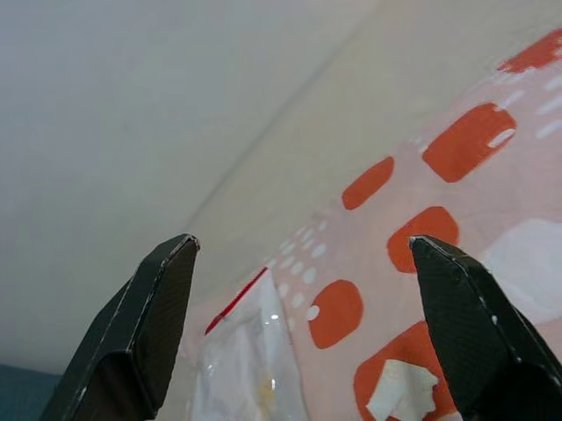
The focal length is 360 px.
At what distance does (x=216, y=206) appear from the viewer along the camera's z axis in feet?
2.737

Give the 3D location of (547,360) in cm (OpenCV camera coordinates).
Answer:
(4.8, 2.8, 6.3)

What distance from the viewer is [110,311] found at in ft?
0.235

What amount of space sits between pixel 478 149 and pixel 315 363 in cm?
18.7

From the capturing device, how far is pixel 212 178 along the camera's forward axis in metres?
0.848

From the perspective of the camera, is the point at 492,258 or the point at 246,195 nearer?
the point at 492,258

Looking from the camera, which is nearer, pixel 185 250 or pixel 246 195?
pixel 185 250

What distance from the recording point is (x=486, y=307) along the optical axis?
0.238 feet

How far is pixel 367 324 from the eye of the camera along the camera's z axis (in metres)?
0.235

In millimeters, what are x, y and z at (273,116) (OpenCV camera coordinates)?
(-20, -218, 859)

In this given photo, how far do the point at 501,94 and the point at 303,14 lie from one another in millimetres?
662

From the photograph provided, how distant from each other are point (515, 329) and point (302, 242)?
26.6 centimetres

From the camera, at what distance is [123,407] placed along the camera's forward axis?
0.068 meters

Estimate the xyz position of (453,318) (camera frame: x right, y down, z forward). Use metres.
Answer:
(0.041, 0.027, 0.084)

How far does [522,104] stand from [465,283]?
223mm

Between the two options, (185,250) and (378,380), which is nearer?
(185,250)

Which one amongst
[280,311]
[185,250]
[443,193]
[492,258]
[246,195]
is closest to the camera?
[185,250]

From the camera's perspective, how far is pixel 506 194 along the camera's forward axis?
0.212 meters

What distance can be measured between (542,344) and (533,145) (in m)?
0.195

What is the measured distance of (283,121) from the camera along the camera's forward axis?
2.813 ft

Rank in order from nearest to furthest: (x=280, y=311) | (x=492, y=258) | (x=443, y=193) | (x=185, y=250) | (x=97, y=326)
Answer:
(x=97, y=326) < (x=185, y=250) < (x=492, y=258) < (x=443, y=193) < (x=280, y=311)

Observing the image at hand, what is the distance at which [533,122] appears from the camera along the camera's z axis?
226mm

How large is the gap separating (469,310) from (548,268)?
14.1 cm
